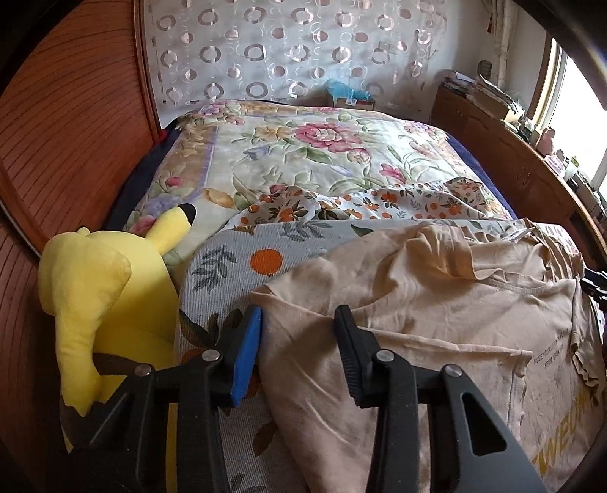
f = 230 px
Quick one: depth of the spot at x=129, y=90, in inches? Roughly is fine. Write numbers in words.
nineteen inches

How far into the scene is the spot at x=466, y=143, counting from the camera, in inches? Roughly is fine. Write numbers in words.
fifty inches

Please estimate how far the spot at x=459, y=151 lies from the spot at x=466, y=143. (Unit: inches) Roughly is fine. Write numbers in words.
twenty-five inches

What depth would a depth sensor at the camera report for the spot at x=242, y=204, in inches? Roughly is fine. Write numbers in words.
twenty-one inches

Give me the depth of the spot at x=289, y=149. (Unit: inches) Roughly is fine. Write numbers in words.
twenty-eight inches

